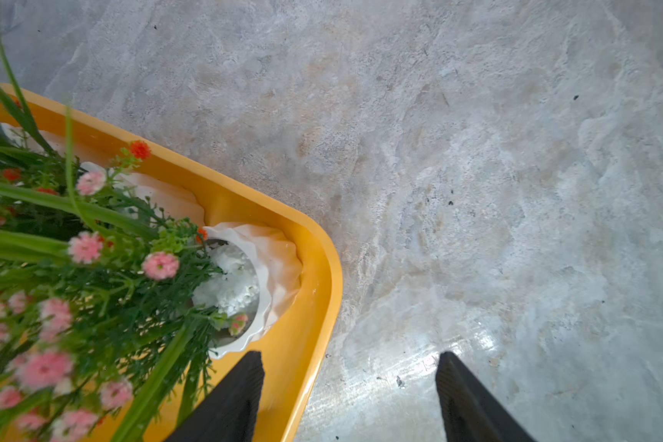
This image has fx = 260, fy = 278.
- Find the depth of the shallow yellow-orange plastic box @ (293,345).
[A] 25 centimetres
[B] 17 centimetres
- A
- What's the left-right separation from the fingertips to the shallow yellow-orange plastic box @ (293,345)?
[A] right: 6 centimetres
[B] left: 6 centimetres
- B
- How far is the pink-flowered potted gypsophila @ (83,254) from my fingertips?
[A] 6 centimetres
[B] 12 centimetres
[C] 4 centimetres
- B
